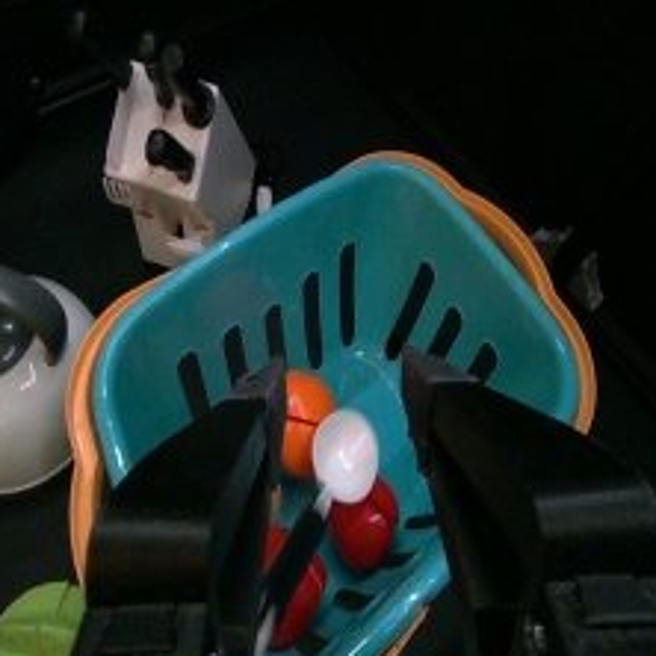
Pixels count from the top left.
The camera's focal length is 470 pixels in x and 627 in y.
At which pixel can you see the teal-blue basket, and how far away, in m? -> column 388, row 285, 0.374 m
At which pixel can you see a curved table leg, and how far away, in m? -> No curved table leg in view, so I can't say.
dist point column 624, row 403 to point column 382, row 418? -> About 0.227 m.
